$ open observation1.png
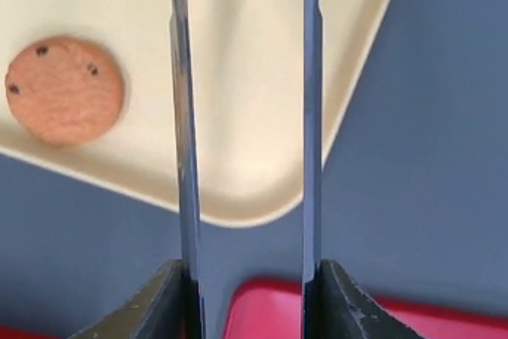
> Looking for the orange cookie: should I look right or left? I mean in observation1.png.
left
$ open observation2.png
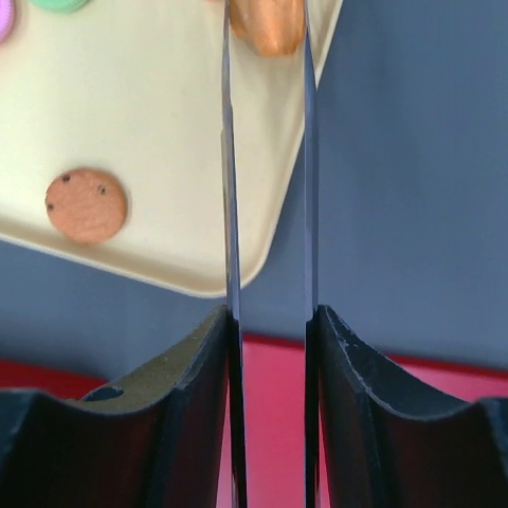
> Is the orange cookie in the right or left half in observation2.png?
left
